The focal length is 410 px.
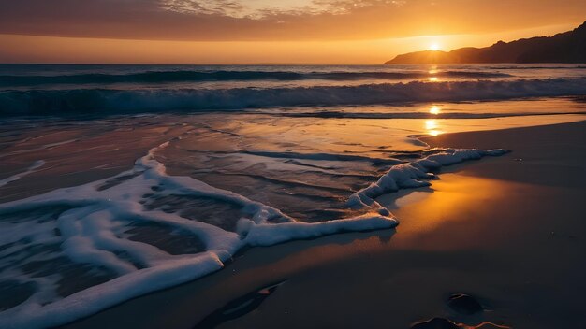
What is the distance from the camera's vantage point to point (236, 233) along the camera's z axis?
3.17 metres

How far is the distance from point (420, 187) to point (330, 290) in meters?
2.33

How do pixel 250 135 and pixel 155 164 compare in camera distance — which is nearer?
pixel 155 164

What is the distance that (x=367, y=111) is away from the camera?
42.1ft

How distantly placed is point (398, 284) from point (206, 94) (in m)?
16.1

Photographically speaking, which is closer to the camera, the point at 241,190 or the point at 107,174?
the point at 241,190

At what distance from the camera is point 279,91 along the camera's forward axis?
61.3ft

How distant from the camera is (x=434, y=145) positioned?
6.58m

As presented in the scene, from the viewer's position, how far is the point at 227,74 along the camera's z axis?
26.9 metres

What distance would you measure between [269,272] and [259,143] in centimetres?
451

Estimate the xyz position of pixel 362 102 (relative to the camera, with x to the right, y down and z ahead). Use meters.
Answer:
(2.93, -2.62, 17.38)

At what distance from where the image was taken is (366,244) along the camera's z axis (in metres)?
2.96

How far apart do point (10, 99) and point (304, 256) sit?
16.8 m

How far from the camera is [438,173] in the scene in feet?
16.3

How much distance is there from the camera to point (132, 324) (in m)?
2.09

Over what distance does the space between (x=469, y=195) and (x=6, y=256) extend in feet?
12.9

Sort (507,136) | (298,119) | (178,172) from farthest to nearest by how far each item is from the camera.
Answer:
(298,119)
(507,136)
(178,172)

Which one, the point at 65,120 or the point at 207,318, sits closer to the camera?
the point at 207,318

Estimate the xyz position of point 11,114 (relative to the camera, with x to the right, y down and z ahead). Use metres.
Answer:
(-9.89, -1.76, 14.53)

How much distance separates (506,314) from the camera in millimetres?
2023

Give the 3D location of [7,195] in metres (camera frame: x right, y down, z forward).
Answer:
(-2.99, 0.33, 4.34)

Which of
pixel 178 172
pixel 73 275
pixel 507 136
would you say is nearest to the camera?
pixel 73 275

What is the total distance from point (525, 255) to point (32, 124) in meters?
12.0
